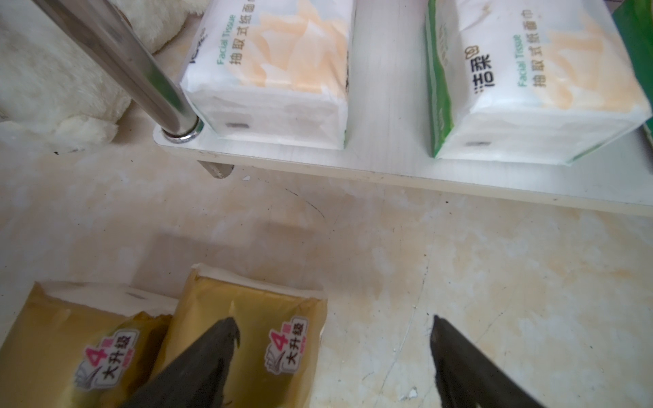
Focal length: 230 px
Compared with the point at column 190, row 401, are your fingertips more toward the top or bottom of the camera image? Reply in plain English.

The fingertips are closer to the top edge than the point at column 190, row 401.

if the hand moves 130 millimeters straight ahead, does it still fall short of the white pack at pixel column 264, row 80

no

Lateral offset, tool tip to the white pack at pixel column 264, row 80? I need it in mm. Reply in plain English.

The left/right gap between the gripper fingers and the white pack at pixel column 264, row 80 measures 33 millimeters to the left.

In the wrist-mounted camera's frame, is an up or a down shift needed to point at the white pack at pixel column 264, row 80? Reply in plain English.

In this camera frame, the fingers aim at the white pack at pixel column 264, row 80 once they move up.

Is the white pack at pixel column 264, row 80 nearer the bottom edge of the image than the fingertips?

No.

